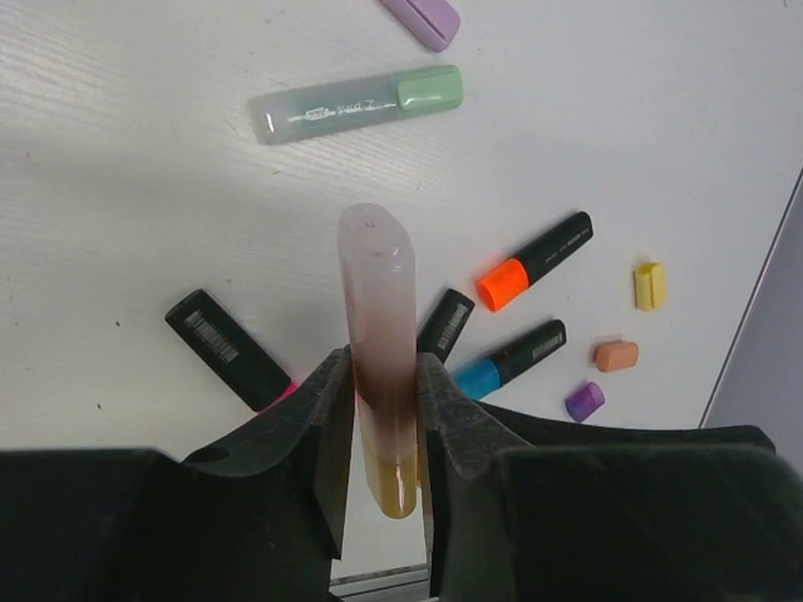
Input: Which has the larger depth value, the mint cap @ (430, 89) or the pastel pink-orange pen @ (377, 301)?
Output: The mint cap
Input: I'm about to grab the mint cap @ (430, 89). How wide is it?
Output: 2.3 cm
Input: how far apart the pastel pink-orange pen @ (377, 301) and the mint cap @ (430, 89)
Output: 18.9 cm
